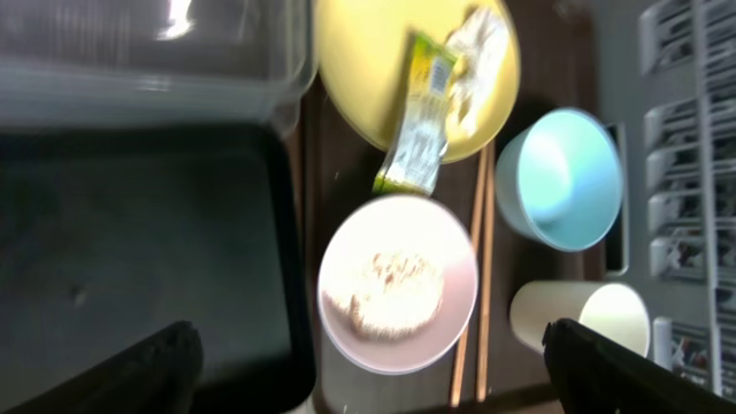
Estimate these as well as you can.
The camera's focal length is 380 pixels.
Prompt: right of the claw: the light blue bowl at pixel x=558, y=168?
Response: Yep

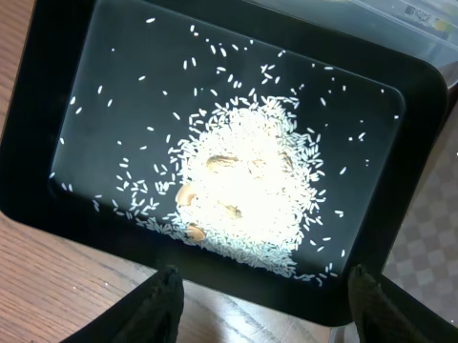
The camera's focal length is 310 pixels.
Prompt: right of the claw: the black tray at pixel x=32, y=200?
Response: Nope

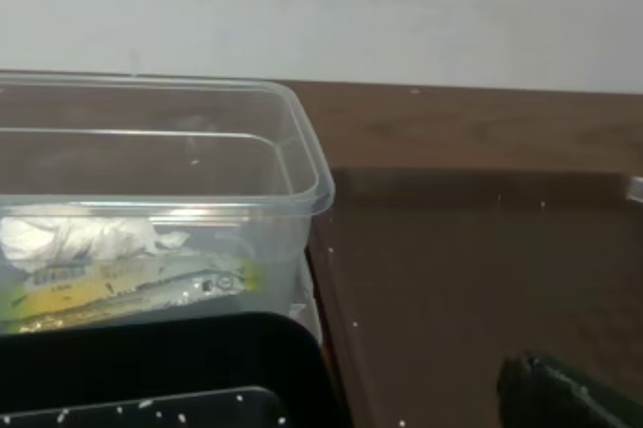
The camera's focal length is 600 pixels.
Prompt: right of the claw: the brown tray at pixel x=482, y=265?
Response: Yep

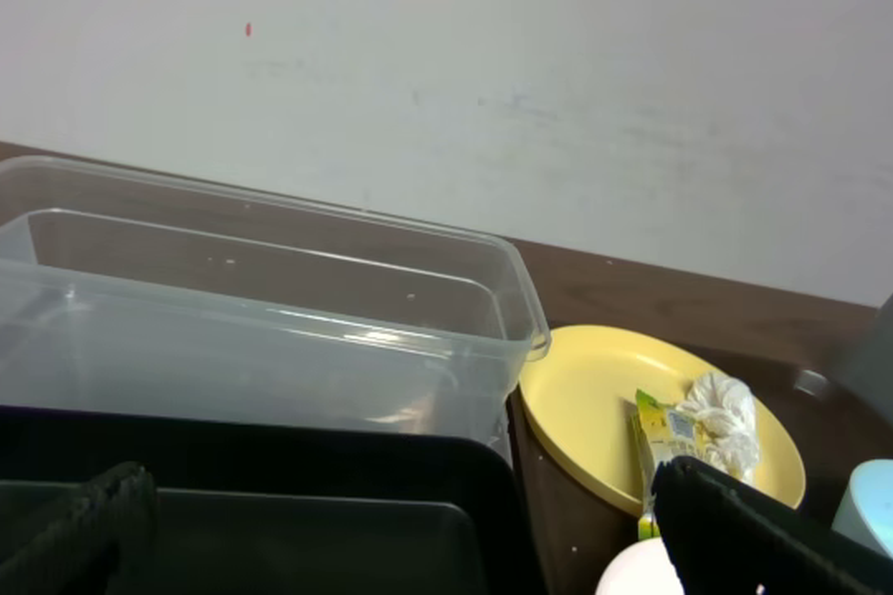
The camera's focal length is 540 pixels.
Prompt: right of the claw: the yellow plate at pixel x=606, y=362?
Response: Yep

